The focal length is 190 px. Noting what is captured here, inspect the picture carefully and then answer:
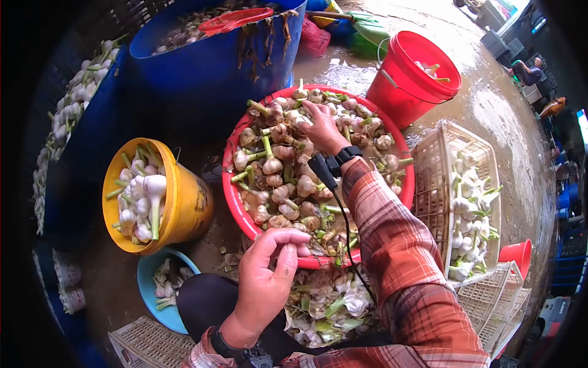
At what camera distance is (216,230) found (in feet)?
2.10

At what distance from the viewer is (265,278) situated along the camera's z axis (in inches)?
7.39

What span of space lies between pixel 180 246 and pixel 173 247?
0.120 feet

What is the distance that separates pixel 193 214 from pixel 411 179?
2.247 ft

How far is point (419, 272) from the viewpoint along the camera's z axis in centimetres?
17.7

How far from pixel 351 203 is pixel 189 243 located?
63.5 cm

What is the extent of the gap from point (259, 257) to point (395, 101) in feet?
2.34

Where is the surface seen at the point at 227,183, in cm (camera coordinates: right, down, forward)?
(-23.2, -0.9, 50.1)

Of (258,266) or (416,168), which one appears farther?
(416,168)

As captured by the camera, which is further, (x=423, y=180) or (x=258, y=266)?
(x=423, y=180)

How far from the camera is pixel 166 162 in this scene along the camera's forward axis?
0.34m

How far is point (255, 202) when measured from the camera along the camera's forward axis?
525mm

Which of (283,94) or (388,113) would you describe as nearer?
(283,94)

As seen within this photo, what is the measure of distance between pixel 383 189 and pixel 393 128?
43.5cm

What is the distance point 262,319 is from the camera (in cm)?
16.9

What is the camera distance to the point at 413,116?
0.70 m

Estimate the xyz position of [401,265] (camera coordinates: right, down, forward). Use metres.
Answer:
(0.112, 0.097, 0.199)

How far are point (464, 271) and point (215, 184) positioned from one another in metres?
0.93

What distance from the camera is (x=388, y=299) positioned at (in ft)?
0.64

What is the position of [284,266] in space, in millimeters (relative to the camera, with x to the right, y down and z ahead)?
(-28, 89, 196)

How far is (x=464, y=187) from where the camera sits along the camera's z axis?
0.44 m

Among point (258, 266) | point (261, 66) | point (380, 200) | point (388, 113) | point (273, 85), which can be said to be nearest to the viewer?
point (258, 266)

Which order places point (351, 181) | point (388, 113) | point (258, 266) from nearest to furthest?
1. point (258, 266)
2. point (351, 181)
3. point (388, 113)
